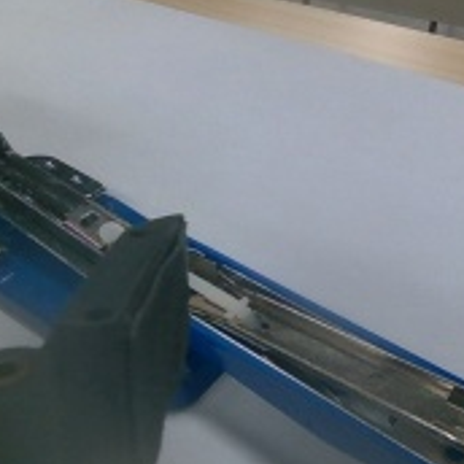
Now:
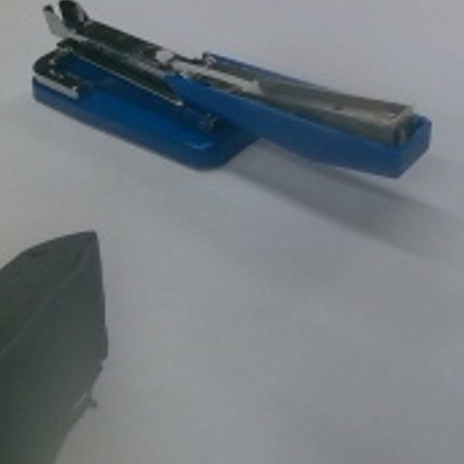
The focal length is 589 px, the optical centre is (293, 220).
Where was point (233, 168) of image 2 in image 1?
[206, 410]
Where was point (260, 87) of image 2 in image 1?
[251, 311]
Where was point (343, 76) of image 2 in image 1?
[357, 239]
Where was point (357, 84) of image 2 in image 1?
[376, 255]
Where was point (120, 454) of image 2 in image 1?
out of view
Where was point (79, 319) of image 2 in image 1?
on the gripper
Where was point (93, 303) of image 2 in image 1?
on the gripper
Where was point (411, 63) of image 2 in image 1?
[444, 220]
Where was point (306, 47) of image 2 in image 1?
[304, 184]
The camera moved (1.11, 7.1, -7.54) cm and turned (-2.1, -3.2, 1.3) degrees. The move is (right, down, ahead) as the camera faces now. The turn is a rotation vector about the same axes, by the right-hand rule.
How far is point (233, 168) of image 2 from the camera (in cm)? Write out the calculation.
Match in image 1: (206, 410)
Lens distortion: small
Corrected for the turn = (206, 410) rotated by (2.1, 3.2, -1.3) degrees = (244, 387)
Disparity in y = 387 - 168 = 219 px
Pixels from centre = 387 - 220 = 167 px
Depth = (focal length * move down - pixels from centre * move ahead) / disparity = (589 * 7.1 - 167 * (-7.54)) / 219 = (4181.9 - (-1259.18)) / 219 = 5441.08 / 219 = 24.8 cm
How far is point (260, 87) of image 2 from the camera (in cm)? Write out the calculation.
Match in image 1: (251, 311)
Lens distortion: small
Corrected for the turn = (251, 311) rotated by (2.1, 3.2, -1.3) degrees = (286, 289)
Disparity in y = 289 - 87 = 202 px
Pixels from centre = 289 - 220 = 69 px
Depth = (focal length * move down - pixels from centre * move ahead) / disparity = (589 * 7.1 - 69 * (-7.54)) / 202 = (4181.9 - (-520.26)) / 202 = 4702.16 / 202 = 23.3 cm
